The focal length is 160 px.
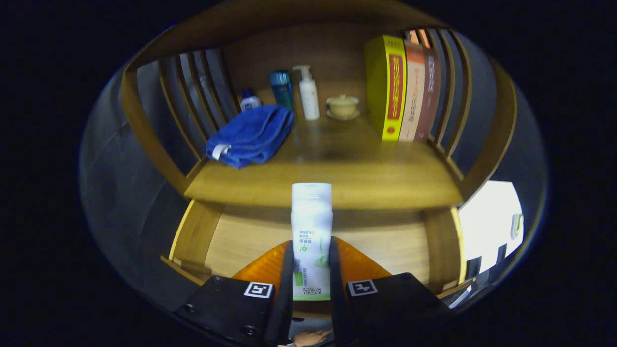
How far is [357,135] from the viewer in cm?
34.2

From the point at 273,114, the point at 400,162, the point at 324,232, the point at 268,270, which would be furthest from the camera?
the point at 273,114

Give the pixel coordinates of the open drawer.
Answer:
(238, 241)

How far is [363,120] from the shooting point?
394 mm

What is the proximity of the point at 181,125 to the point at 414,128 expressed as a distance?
1.594 feet

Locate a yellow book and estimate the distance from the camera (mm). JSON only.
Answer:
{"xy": [386, 88], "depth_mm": 235}

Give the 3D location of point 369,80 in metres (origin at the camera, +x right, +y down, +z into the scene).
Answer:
(0.149, -0.264, 0.313)

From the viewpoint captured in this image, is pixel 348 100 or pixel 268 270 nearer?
pixel 268 270

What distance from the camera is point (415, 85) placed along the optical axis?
0.675 ft

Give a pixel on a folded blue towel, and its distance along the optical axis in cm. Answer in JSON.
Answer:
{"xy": [250, 135], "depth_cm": 28.7}

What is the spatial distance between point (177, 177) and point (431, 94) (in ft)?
1.83

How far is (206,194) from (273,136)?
0.19m

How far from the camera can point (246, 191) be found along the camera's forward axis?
0.27m

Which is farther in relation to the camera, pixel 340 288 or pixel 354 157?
pixel 354 157

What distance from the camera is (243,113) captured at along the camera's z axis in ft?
1.17

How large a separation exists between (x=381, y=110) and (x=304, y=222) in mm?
305

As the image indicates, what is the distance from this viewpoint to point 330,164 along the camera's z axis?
284 millimetres

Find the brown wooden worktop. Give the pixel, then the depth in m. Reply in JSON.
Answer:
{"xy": [336, 177], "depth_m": 0.261}

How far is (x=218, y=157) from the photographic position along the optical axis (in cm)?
29.1

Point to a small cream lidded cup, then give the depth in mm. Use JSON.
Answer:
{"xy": [342, 105], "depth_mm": 359}

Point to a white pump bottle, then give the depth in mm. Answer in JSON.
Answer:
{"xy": [308, 94], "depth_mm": 375}

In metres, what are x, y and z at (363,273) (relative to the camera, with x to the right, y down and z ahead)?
(0.032, 0.067, 0.073)

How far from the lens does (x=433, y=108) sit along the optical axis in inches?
9.13
